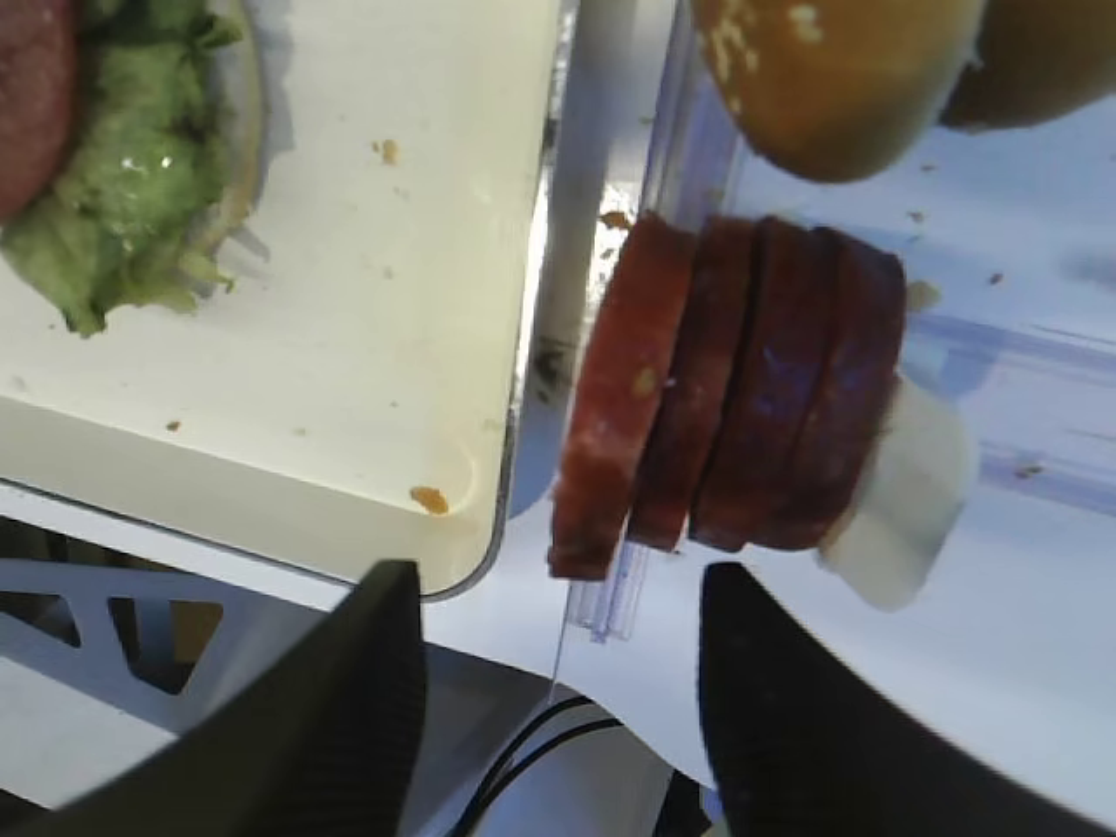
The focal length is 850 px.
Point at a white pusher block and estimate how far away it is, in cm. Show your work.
Pixel: (907, 490)
Edge pixels: (858, 595), (949, 403)
Size in pixels = √((949 - 858)² + (595 - 403)²) = 212 px
Real size ≈ 3.7 cm
Distance = focal length × real size / size in pixels = 850 × 3.7 / 212 = 14.8 cm
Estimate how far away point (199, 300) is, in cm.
22.2
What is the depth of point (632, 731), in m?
0.256
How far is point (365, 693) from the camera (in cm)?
8.3
